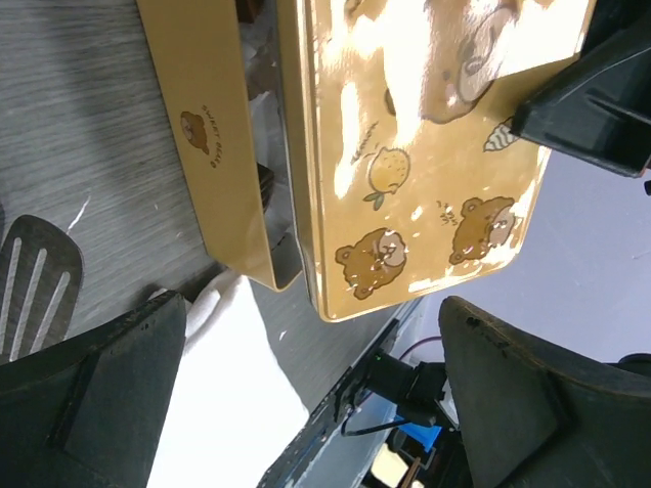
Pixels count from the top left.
estimated depth of the tin wall near (212, 151) ... 196 mm
estimated depth of pixel (602, 355) ... 807 mm
estimated depth of pixel (33, 60) ... 144 mm
estimated depth of pixel (322, 410) ... 591 mm
estimated depth of pixel (429, 144) ... 171 mm
estimated depth of pixel (31, 366) ... 82 mm
sensor-to-pixel (487, 351) distance ... 105 mm
